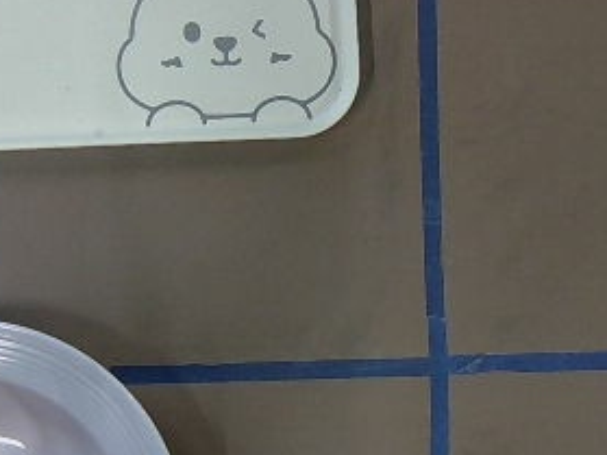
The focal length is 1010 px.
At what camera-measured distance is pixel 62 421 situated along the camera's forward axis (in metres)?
0.530

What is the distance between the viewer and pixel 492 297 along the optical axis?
1.747ft

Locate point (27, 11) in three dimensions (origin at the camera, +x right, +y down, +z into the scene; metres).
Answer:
(-0.146, -0.115, 0.564)

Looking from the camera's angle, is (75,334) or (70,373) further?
(75,334)

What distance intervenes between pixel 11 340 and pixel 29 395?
0.096ft

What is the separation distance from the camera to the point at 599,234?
528mm

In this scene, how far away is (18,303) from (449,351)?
9.12 inches

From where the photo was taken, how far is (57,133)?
55.9cm

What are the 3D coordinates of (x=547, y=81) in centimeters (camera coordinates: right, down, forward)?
(13.1, -7.9, 53.5)

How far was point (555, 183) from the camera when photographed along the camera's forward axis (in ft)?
1.745

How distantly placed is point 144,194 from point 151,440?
0.131 meters

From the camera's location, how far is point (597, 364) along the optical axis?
20.66 inches

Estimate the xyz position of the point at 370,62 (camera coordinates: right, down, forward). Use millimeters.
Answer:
(37, -89, 545)

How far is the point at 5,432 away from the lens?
54.5 cm

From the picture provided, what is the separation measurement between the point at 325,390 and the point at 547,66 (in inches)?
8.35

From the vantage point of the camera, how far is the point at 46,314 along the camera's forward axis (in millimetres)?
558

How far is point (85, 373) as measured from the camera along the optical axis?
20.44 inches

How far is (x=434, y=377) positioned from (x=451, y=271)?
58mm

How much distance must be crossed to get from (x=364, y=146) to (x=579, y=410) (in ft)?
0.601
